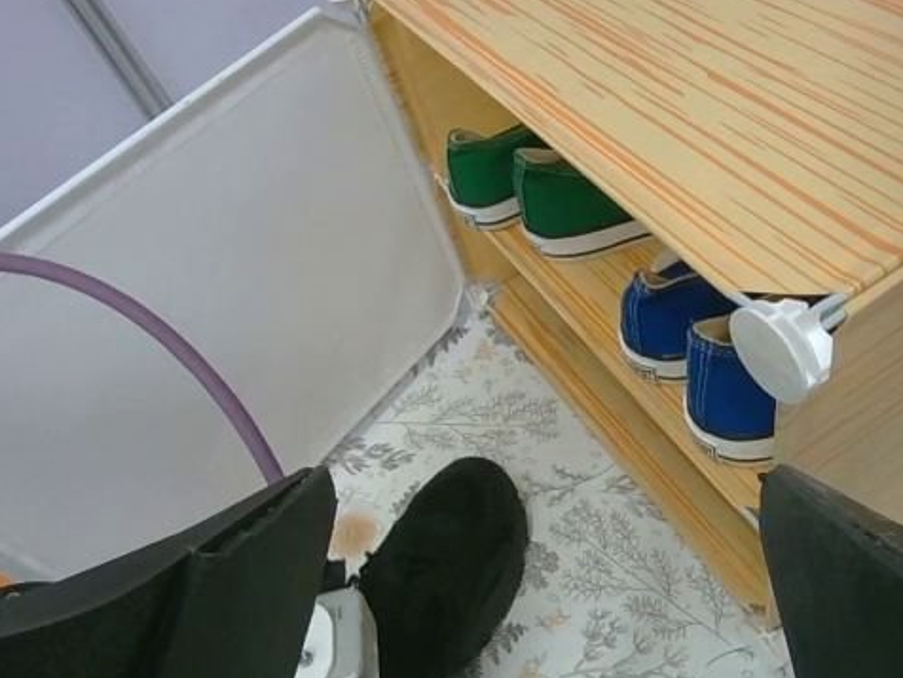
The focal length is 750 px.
[request] Someone sees this photo directly on a screen. Which half, left or right, should they look at to find the white knob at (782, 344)?
Options: right | left
[reply] right
[request] Reading the image from right to left, which do you come to first, the green sneaker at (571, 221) or the white knob?
Options: the green sneaker | the white knob
[reply] the white knob
[request] If this scene were split into depth-ordered layers for compositing, would the layer for the green sneaker sit below the layer for the white knob?
Options: no | yes
[reply] yes
[request] Would a camera move just long enough to touch the white knob be too short to touch the green sneaker?
Options: yes | no
[reply] yes
